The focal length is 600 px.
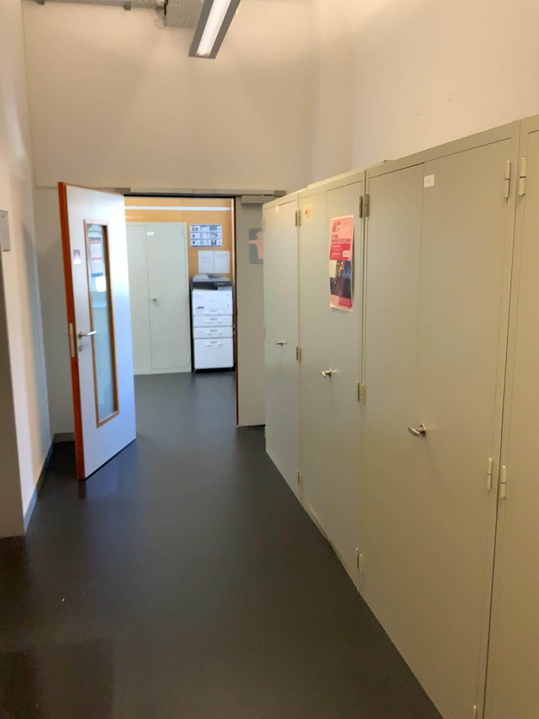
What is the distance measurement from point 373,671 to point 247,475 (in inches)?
81.3

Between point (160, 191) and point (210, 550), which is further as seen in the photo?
point (160, 191)

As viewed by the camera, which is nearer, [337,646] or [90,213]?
[337,646]

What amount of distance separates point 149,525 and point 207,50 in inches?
116

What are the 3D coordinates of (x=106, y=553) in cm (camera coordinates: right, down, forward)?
(-84, 105, 313)

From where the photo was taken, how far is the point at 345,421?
2895mm

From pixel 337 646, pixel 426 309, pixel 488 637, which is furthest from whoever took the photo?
pixel 337 646

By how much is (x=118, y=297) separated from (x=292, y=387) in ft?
5.21

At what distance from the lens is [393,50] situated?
12.9ft

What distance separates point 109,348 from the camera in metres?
4.61

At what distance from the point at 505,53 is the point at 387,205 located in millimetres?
1175

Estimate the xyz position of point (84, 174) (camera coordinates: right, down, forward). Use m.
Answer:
(-1.45, -1.39, 4.72)

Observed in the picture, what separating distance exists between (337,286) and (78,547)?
1.93 metres

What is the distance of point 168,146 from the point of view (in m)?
4.97

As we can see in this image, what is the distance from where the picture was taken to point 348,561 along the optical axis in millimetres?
2941

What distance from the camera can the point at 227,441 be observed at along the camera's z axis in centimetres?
497

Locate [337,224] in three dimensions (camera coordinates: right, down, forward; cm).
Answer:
(33, -60, 285)

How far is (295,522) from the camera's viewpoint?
348cm

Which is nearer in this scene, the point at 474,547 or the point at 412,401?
the point at 474,547

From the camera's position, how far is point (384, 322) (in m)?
2.37

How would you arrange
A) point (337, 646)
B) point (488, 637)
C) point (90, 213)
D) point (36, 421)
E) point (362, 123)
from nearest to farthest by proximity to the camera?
point (488, 637)
point (337, 646)
point (36, 421)
point (90, 213)
point (362, 123)

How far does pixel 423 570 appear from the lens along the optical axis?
2.13 metres

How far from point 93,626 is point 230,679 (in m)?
0.69
